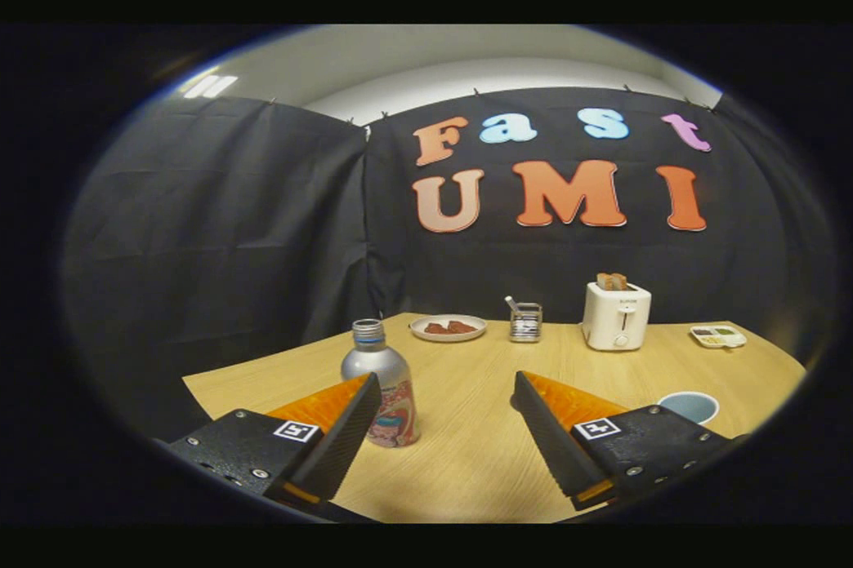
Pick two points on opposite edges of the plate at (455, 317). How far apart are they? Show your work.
Physical size ≈ 22.1 cm
Edge pixels: (410, 328), (485, 328)
Size in pixels = 485 - 410 = 75 px
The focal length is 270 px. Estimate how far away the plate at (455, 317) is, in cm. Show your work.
Distance from the camera = focal length * physical size / size in pixels = 270 * 22.1 / 75 = 79.6 cm
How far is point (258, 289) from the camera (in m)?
0.945
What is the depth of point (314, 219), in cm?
115.3
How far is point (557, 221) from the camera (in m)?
0.866
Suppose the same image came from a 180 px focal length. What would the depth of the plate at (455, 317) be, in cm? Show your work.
Distance from the camera = focal length * physical size / size in pixels = 180 * 22.1 / 75 = 53.0 cm
